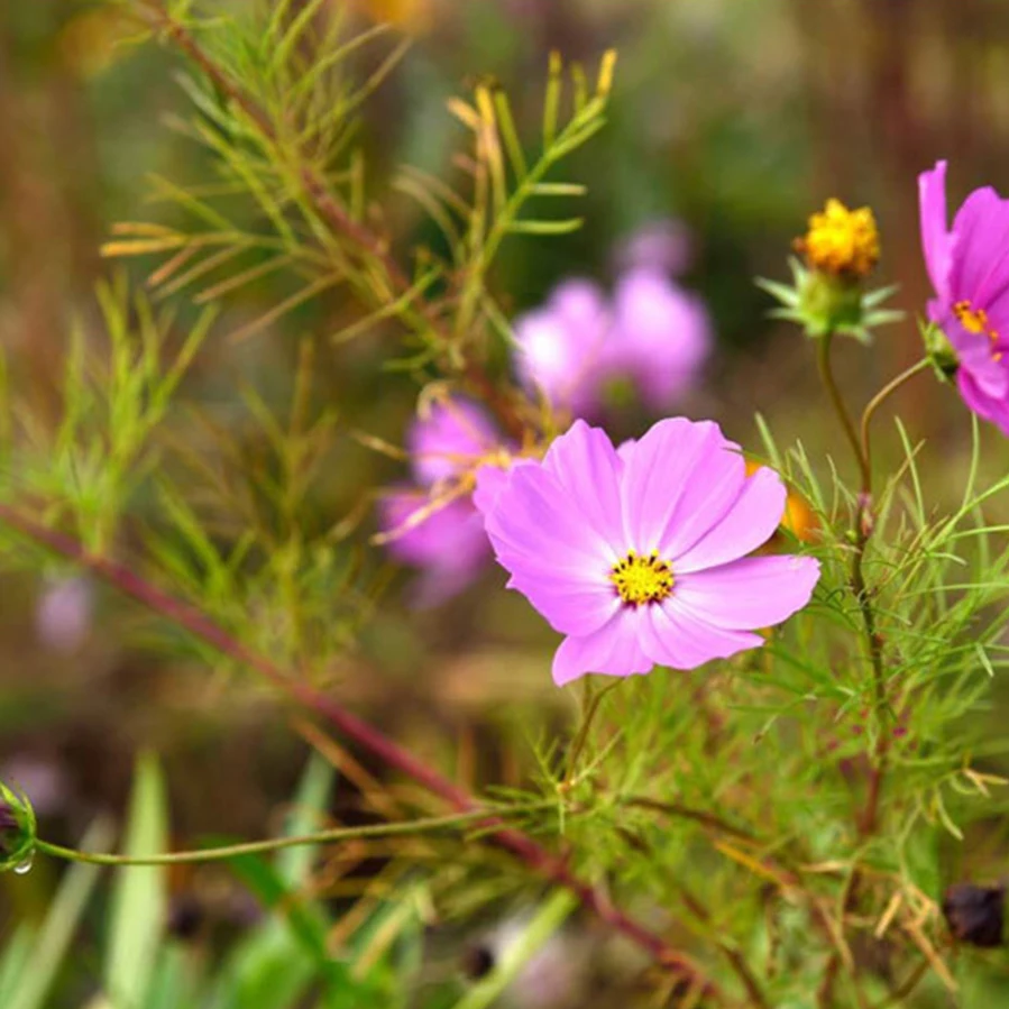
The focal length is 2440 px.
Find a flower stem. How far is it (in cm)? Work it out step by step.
Pixel: (862, 581)
Edge pixels: (827, 335), (872, 828)
Size in the image = √((872 − 827)² + (828 − 335)²) = 495 px
Actual size ≈ 10.5 cm
Distance from the camera = focal length × actual size / size in the image = 2440 × 10.5 / 495 = 51.8 cm
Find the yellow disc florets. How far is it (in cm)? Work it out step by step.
Pixel: (842, 240)
Edge pixels: (807, 231), (881, 251)
Size in the image = √((881 − 807)² + (251 − 231)²) = 77 px
Actual size ≈ 1.8 cm
Distance from the camera = focal length × actual size / size in the image = 2440 × 1.8 / 77 = 57.0 cm
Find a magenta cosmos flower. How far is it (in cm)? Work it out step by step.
Pixel: (643, 549)
Edge pixels: (478, 507), (815, 580)
Size in the image = √((815 − 478)² + (580 − 507)²) = 345 px
Actual size ≈ 7.0 cm
Distance from the camera = focal length × actual size / size in the image = 2440 × 7.0 / 345 = 49.5 cm
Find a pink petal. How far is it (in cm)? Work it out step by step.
Pixel: (750, 590)
Edge pixels: (673, 598), (817, 580)
Size in the image = √((817 − 673)² + (598 − 580)²) = 145 px
Actual size ≈ 2.9 cm
Distance from the camera = focal length × actual size / size in the image = 2440 × 2.9 / 145 = 48.8 cm
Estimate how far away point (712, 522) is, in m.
0.501
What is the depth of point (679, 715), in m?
0.605
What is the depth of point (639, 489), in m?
0.505
